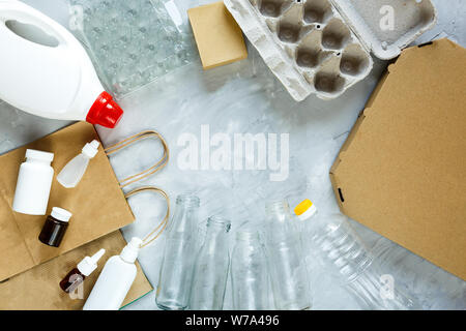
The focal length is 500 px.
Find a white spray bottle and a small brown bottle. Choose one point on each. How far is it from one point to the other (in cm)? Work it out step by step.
White spray bottle: pixel (115, 279), depth ~ 73.2 cm
Small brown bottle: pixel (81, 272), depth ~ 73.2 cm
Offset across the image ~ 5.1 cm
Depth offset = 73.2 - 73.2 = 0.0 cm
Distance = sqrt(offset across the image**2 + depth offset**2) = sqrt(5.1**2 + 0.0**2) = 5.1 cm
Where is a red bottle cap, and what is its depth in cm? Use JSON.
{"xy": [105, 112], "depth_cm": 70.5}
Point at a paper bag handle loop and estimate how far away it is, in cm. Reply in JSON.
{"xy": [148, 170], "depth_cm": 77.2}
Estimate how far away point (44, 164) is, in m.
0.722
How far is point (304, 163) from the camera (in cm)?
78.8
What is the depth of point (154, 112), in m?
0.772
